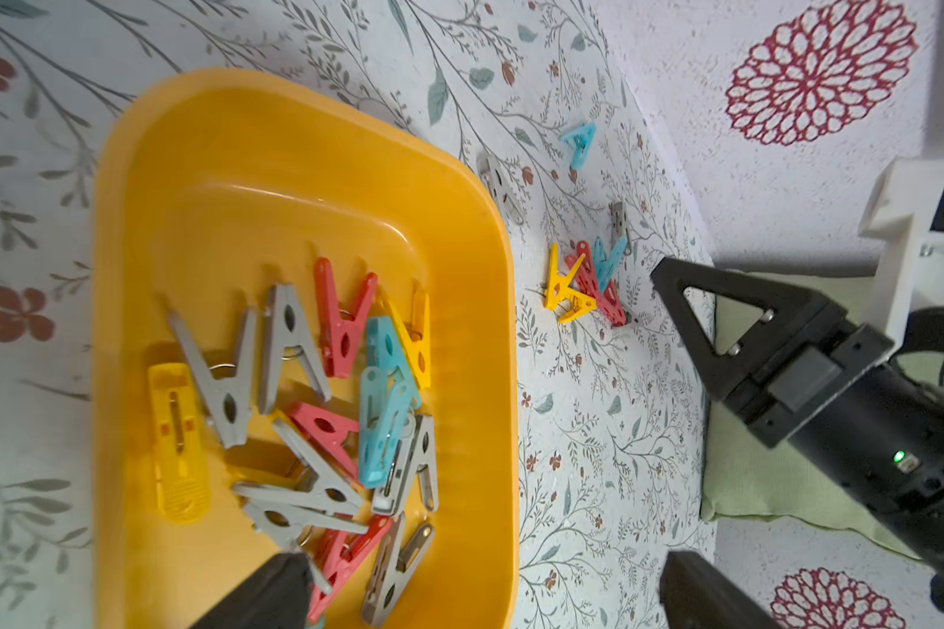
Compared with the jaws, the yellow storage box at pixel 235,202 is off to the left.
The gripper's vertical error to the yellow storage box at pixel 235,202, expressed in its own frame, is 0.064 m up.
